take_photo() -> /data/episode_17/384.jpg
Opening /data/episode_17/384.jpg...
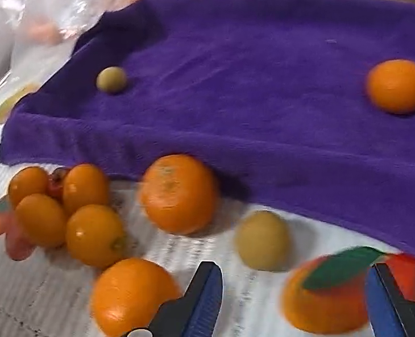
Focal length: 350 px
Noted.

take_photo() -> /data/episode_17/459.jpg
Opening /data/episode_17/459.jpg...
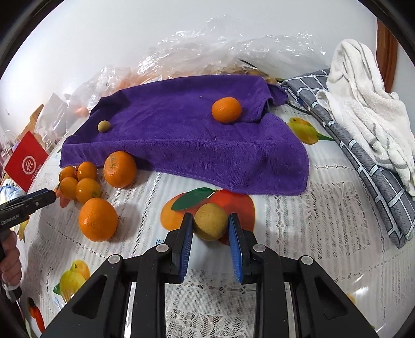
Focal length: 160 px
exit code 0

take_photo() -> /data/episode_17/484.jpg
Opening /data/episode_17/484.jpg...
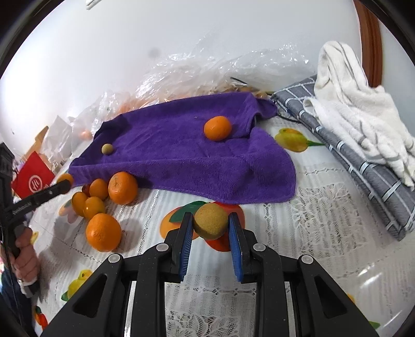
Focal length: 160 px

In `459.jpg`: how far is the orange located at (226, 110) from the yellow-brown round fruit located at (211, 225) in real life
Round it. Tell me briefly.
Just about 14 cm.
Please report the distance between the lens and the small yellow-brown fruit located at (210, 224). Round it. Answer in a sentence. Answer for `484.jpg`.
It's about 10 cm away.
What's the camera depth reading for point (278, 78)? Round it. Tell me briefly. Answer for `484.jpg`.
Estimated at 27 cm.
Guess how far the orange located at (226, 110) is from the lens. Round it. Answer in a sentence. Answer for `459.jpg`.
The camera is 19 cm from the orange located at (226, 110).
